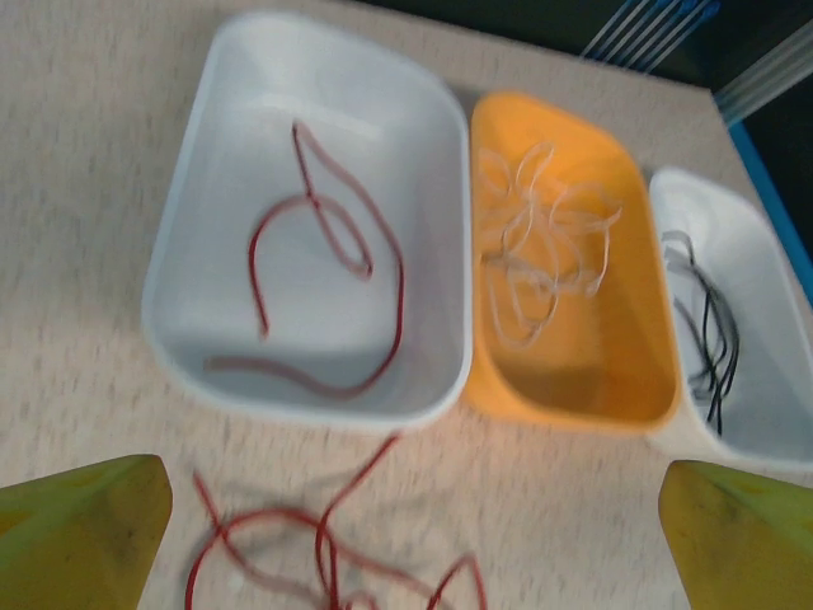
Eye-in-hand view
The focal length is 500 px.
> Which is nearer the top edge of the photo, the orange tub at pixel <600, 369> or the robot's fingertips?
the orange tub at pixel <600, 369>
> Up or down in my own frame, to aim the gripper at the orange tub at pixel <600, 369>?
down
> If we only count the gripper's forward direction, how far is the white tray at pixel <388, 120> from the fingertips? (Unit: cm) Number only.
31.7
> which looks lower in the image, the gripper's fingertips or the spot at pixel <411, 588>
the spot at pixel <411, 588>
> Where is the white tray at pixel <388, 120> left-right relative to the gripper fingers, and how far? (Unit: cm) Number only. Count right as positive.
-2.1
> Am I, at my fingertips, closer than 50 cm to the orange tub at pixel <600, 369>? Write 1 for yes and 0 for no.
1
